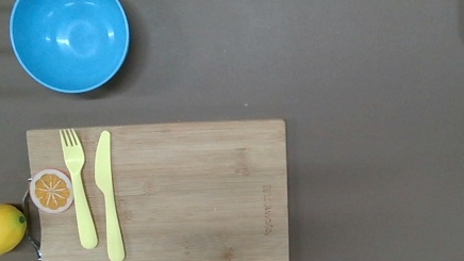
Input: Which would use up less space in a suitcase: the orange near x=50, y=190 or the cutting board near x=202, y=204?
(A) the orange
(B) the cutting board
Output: A
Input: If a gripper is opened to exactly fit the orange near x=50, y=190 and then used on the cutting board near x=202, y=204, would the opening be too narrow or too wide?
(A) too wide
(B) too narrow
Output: B
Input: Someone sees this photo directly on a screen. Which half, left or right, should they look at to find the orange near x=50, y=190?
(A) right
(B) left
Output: B
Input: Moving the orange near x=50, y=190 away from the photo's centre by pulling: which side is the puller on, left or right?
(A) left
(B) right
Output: A
